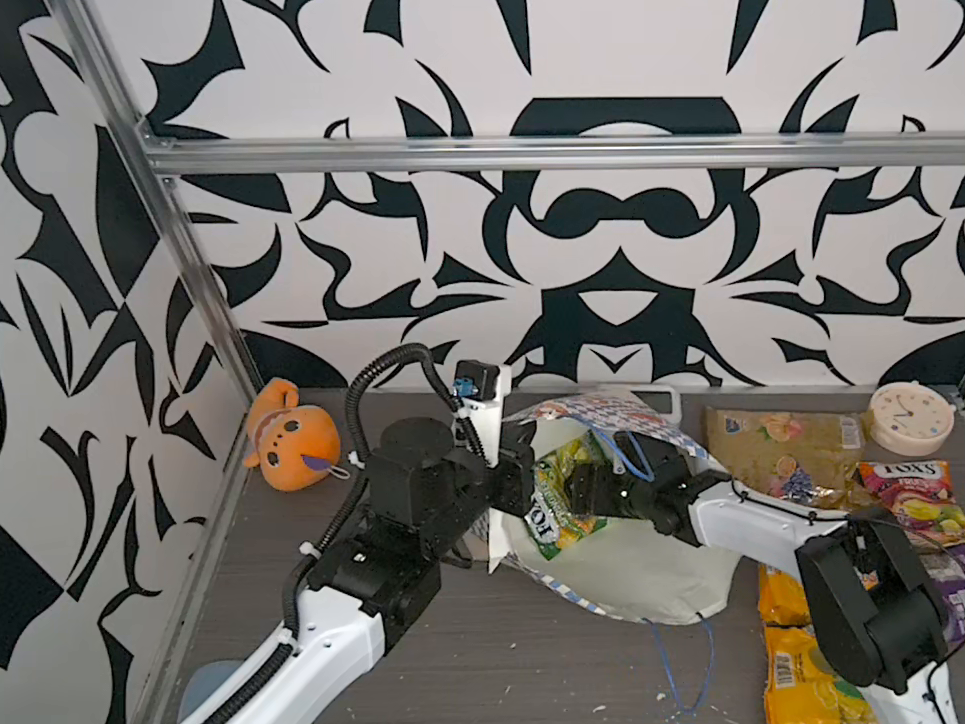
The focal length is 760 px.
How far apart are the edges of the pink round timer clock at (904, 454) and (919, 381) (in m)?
0.134
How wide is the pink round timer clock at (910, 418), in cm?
12.9
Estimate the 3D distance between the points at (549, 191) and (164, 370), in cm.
58.3
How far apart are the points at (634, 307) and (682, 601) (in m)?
0.484
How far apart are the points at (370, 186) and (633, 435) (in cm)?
53.1
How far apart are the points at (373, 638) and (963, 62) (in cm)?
91.5
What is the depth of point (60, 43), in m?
0.822
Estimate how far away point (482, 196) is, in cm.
101.8
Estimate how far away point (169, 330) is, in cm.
105.2
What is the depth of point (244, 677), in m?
0.482
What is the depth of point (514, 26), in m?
0.856
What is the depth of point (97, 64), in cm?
85.5
